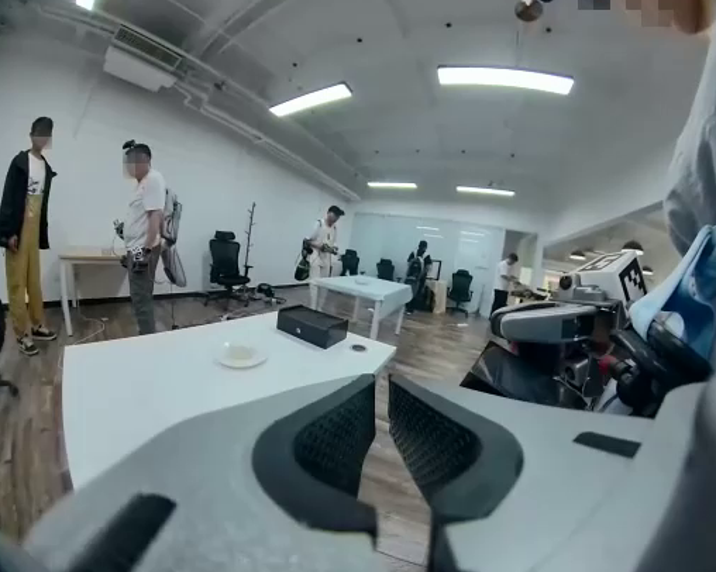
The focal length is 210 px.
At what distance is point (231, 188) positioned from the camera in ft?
10.187

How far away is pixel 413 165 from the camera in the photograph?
4.688m

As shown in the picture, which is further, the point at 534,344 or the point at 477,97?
the point at 477,97

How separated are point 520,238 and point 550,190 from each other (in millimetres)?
1381

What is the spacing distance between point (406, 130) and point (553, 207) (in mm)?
3697

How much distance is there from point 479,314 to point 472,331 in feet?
4.704

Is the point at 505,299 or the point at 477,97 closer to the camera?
the point at 477,97

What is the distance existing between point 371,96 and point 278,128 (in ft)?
5.526

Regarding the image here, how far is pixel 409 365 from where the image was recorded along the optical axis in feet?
6.858

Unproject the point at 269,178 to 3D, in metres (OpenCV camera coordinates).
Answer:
(-1.728, -2.041, 3.692)

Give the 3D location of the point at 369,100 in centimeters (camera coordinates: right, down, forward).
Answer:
(13.0, -299.4, 274.0)

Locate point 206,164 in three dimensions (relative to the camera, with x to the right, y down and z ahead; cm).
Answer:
(-233.9, -179.0, 260.9)

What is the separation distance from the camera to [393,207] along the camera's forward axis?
5054 millimetres

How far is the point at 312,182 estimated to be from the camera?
466.3 centimetres

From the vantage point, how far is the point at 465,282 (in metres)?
4.506

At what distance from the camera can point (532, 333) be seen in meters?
0.148

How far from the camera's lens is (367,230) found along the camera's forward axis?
5.359 metres

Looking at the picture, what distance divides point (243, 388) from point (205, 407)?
0.322 feet

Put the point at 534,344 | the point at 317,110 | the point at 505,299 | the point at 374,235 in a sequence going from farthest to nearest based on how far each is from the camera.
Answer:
the point at 374,235, the point at 505,299, the point at 317,110, the point at 534,344

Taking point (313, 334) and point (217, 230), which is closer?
point (313, 334)

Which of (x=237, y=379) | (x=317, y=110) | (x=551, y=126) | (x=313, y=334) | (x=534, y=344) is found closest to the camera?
(x=534, y=344)

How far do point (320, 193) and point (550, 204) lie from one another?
5.582m

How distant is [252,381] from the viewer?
461mm
